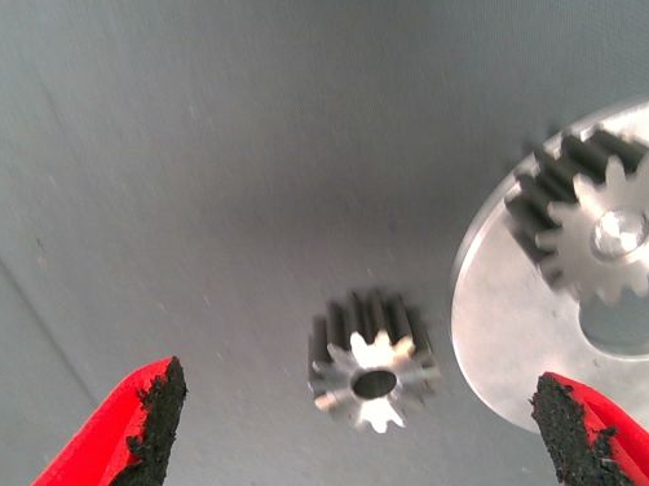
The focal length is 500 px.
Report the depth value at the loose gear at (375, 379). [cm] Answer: 16.7
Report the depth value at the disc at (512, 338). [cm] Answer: 17.2
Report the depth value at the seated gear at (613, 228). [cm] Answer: 12.1
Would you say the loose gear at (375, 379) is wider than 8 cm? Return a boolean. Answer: False
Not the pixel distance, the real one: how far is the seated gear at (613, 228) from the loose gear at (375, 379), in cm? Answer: 8.4
